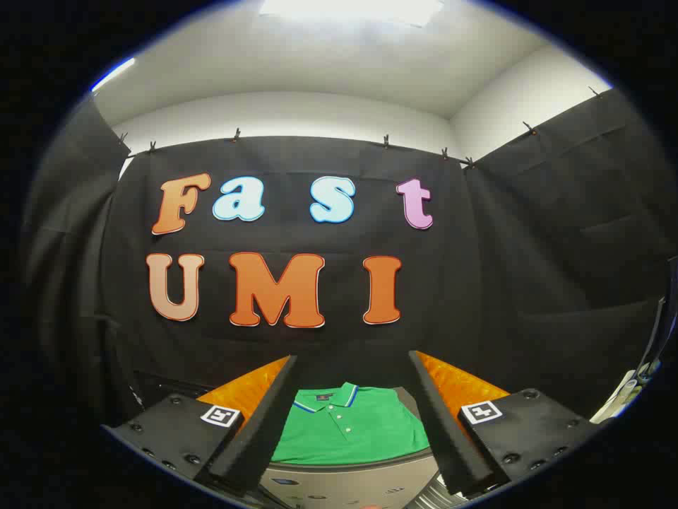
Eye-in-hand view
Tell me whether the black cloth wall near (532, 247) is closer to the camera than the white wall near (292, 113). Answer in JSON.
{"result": true}
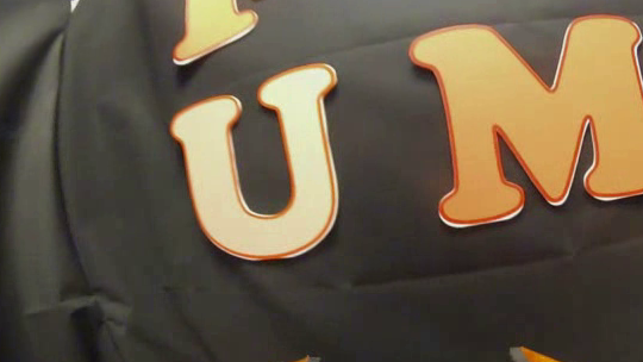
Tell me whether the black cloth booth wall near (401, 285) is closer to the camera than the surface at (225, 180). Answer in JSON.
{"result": true}
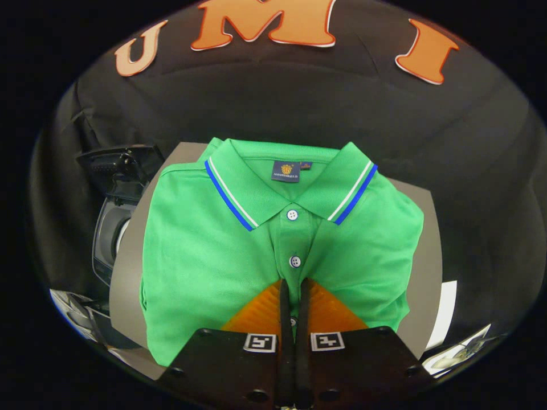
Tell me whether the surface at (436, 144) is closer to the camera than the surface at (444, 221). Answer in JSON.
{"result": true}
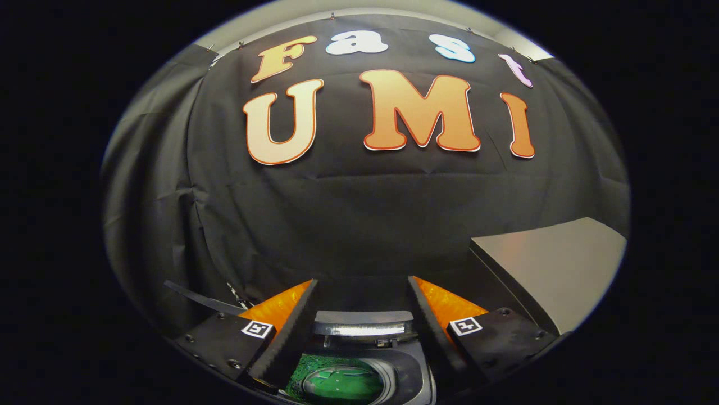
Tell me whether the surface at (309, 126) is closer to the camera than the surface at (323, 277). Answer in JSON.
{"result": true}
